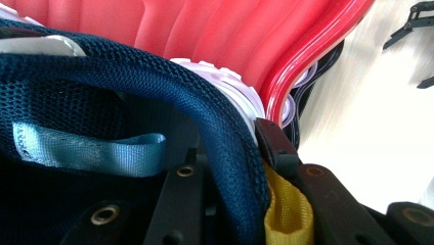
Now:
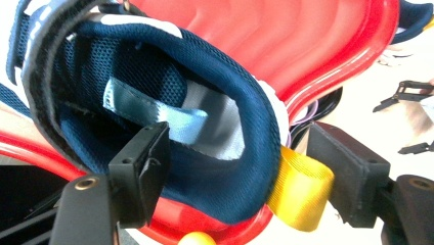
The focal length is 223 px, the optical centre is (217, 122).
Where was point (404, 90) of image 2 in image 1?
[418, 15]
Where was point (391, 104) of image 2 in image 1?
[404, 35]
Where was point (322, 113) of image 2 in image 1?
[327, 66]
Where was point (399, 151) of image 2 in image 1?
[419, 85]
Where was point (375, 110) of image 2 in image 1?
[386, 46]
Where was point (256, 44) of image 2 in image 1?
[224, 24]
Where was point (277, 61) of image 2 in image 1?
[254, 37]
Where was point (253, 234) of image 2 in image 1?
hidden
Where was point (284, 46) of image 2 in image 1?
[256, 17]
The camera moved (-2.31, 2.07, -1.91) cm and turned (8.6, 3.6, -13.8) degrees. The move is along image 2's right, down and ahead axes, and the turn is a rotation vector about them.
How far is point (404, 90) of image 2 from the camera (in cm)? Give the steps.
Same point in image 1: (418, 15)
Lens distortion: small
With the camera's turn undone = (418, 15) rotated by (-8.6, -3.6, 13.8) degrees = (400, 101)
Disparity in y = 101 − 90 = 11 px
Pixels from centre = 101 − 122 = -21 px
Depth = (focal length × move down − pixels from centre × move ahead) ÷ disparity = (223 × 2.07 − (-21) × (-1.91)) ÷ 11 = (461.61 − 40.11) ÷ 11 = 421.5 ÷ 11 = 38.3 cm
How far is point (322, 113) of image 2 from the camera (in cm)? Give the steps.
Same point in image 1: (327, 66)
Lens distortion: small
With the camera's turn undone = (327, 66) rotated by (-8.6, -3.6, 13.8) degrees = (314, 126)
Disparity in y = 126 − 113 = 13 px
Pixels from centre = 126 − 122 = 4 px
Depth = (focal length × move down − pixels from centre × move ahead) ÷ disparity = (223 × 2.07 − 4 × (-1.91)) ÷ 13 = (461.61 − (-7.64)) ÷ 13 = 469.25 ÷ 13 = 36.1 cm
